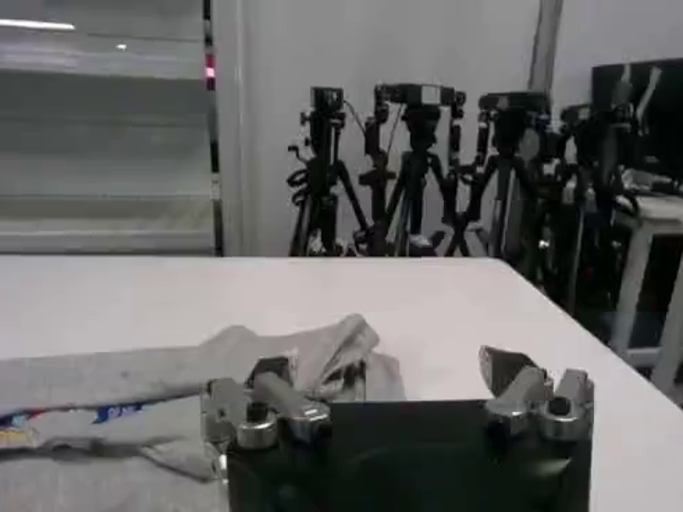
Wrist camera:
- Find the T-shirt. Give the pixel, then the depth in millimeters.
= <139, 383>, 391 mm
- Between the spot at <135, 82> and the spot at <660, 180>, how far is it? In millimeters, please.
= 1783
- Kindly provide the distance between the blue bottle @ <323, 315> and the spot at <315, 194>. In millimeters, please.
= No blue bottle visible.
